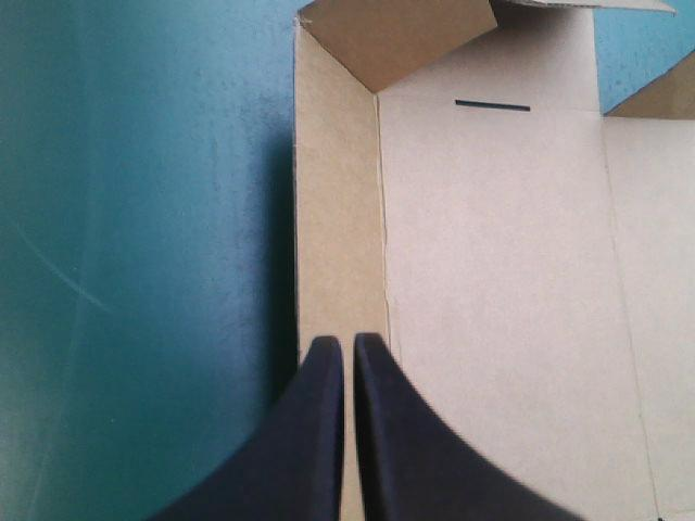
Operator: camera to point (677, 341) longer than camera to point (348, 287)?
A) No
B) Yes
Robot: B)
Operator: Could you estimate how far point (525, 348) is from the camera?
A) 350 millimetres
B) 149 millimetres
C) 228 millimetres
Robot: A)
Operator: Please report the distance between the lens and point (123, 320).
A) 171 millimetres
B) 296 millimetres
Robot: B)
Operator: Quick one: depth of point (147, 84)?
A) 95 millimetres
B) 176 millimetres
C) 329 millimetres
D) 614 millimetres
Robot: C)
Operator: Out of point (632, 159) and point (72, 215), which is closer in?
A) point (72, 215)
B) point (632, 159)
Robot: A)
